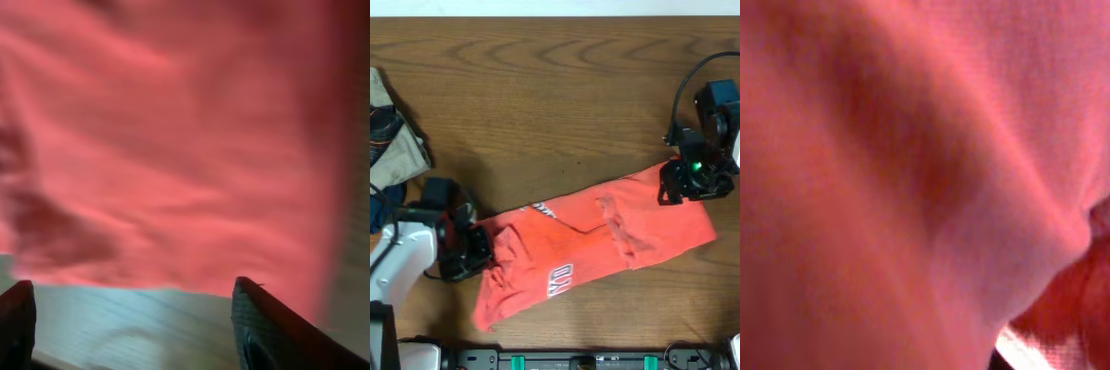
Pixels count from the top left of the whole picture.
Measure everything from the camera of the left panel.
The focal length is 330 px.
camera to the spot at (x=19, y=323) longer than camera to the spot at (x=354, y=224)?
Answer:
No.
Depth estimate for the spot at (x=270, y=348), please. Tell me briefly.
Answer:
The spot at (x=270, y=348) sits about 7.5 centimeters away.
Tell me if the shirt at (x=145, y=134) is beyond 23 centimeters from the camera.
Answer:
No.
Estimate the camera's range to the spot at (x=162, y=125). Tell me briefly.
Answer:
Its depth is about 17.3 centimeters.
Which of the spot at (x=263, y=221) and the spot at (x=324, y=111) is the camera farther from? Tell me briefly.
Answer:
I'd go with the spot at (x=263, y=221).
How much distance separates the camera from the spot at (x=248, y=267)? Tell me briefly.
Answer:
Around 20.9 centimeters.
